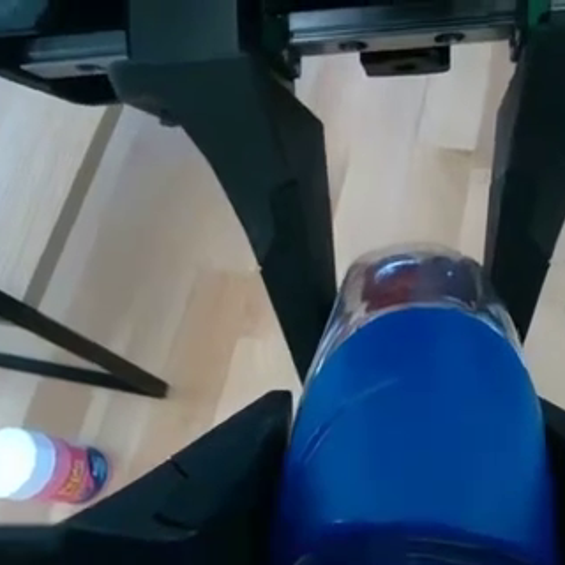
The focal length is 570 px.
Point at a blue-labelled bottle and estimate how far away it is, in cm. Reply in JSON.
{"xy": [412, 553], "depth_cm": 7.0}
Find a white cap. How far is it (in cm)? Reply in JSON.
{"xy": [13, 467], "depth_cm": 31.1}
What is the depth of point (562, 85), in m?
0.109
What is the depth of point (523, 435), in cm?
8.3
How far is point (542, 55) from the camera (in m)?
0.106
